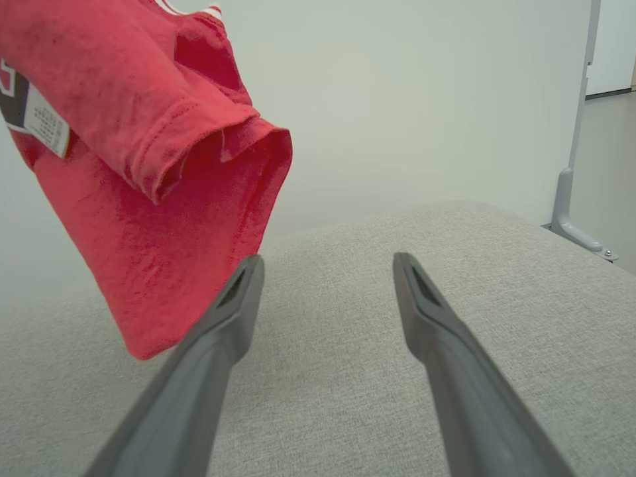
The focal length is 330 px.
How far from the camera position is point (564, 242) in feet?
1.232

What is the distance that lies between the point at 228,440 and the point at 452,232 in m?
0.345

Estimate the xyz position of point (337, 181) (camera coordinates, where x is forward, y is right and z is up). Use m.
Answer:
(0.792, 0.049, 0.136)

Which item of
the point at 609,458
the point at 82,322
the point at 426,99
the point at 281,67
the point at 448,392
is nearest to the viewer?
the point at 448,392

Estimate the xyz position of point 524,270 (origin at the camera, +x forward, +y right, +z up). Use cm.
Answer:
(33.5, 21.2, -3.3)

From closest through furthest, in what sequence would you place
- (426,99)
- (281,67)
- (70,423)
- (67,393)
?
1. (70,423)
2. (67,393)
3. (281,67)
4. (426,99)

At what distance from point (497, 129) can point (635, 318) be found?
0.661 m

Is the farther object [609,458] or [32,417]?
[32,417]

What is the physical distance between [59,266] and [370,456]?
887 mm

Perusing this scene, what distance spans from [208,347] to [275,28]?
0.721 metres

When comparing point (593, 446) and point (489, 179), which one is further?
point (489, 179)

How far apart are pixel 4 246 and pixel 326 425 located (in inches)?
35.98

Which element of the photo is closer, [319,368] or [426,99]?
[319,368]

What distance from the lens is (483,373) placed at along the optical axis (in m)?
0.066

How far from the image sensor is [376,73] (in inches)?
27.73

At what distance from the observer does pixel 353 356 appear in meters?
0.268

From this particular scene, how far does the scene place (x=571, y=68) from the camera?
2.505 ft

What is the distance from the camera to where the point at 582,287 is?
0.984 feet

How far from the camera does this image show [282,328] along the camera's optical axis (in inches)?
12.12

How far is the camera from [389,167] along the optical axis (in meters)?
0.797

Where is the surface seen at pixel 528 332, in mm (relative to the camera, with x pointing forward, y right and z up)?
(262, 170, -76)

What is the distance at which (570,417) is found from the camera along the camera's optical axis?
0.201m

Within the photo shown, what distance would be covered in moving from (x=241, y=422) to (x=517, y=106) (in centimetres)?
89.2
